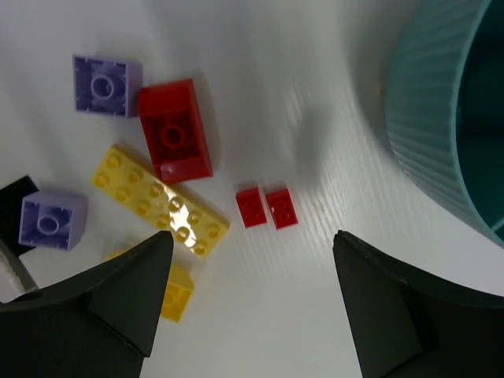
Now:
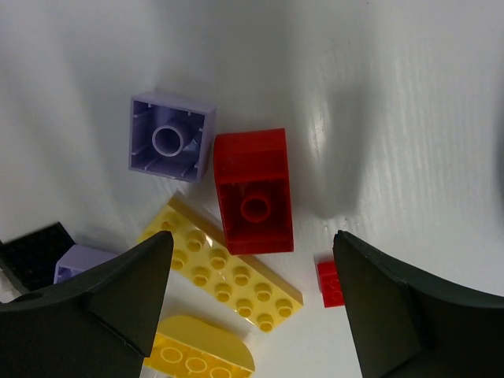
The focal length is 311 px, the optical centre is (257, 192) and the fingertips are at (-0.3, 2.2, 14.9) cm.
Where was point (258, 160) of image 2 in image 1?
[170, 97]
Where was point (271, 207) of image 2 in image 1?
[184, 135]
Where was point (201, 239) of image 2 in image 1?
[139, 174]
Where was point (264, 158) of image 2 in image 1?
[174, 96]
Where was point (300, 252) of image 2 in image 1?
[220, 181]
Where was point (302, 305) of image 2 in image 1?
[227, 228]
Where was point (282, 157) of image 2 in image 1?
[187, 94]
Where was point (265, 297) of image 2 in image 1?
[195, 221]
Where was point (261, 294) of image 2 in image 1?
[192, 219]
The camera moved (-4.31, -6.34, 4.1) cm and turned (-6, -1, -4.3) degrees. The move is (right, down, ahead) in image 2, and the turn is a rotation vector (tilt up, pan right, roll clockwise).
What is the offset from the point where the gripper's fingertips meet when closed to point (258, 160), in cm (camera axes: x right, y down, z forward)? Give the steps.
Same point in image 1: (170, 97)
Lens distortion: small
With the camera's turn undone = (170, 97) rotated by (6, 1, 4.3) degrees = (181, 54)
Disparity in y = 54 - 160 = -106 px
Pixels from centre = 54 - 192 = -138 px
Depth = (focal length × move down - pixels from centre × move ahead) / disparity = (311 × (-6.34) - (-138) × 4.1) / (-106) = (-1971.74 - (-565.8)) / (-106) = -1405.94 / (-106) = 13.3 cm
Right of the camera = (x - centre x) × depth / focal length = (258 - 257) × 13.3 / 311 = 0.0 cm
Down from the camera = (y - centre y) × depth / focal length = (160 - 192) × 13.3 / 311 = -1.4 cm
From the fingertips = (right, down, depth) - fingertips = (0.0, -1.4, 13.3) - (-0.3, 2.2, 14.9) = (0.3, -3.6, -1.6) cm
Would closing now pinch that exact spot? no
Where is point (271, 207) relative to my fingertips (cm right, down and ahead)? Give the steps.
Same point in image 1: (184, 135)
Lens distortion: small
With the camera's turn undone = (184, 135) rotated by (6, 1, 4.3) degrees = (194, 96)
Disparity in y = 96 - 207 = -111 px
Pixels from centre = 96 - 192 = -96 px
Depth = (focal length × move down - pixels from centre × move ahead) / disparity = (311 × (-6.34) - (-96) × 4.1) / (-111) = (-1971.74 - (-393.6)) / (-111) = -1578.14 / (-111) = 14.2 cm
Right of the camera = (x - centre x) × depth / focal length = (271 - 257) × 14.2 / 311 = 0.6 cm
Down from the camera = (y - centre y) × depth / focal length = (207 - 192) × 14.2 / 311 = 0.7 cm
From the fingertips = (right, down, depth) - fingertips = (0.6, 0.7, 14.2) - (-0.3, 2.2, 14.9) = (0.9, -1.5, -0.7) cm
Would closing now pinch that exact spot? maybe
